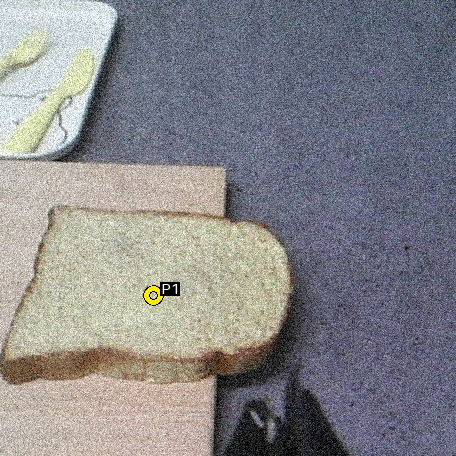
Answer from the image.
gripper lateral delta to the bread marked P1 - 7 centimeters to the left
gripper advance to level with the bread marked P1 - 20 centimeters
